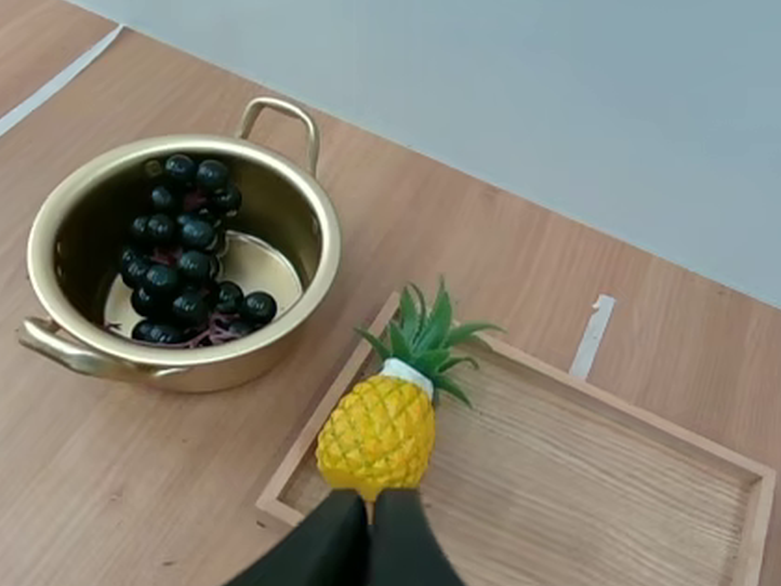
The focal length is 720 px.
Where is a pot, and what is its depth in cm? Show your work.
Pixel: (283, 233)
Edges: (135, 141), (222, 387)
Size in the image = √((222 - 135)² + (387 - 141)²) = 261 px
Real size ≈ 15.7 cm
Depth = focal length × real size / size in the image = 720 × 15.7 / 261 = 43.3 cm
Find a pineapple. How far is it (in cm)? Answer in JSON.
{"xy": [378, 436], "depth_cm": 35.6}
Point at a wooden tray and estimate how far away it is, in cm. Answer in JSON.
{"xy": [605, 529], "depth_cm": 40.8}
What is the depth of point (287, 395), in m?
0.433
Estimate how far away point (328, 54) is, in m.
0.527
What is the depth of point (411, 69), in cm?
50.6
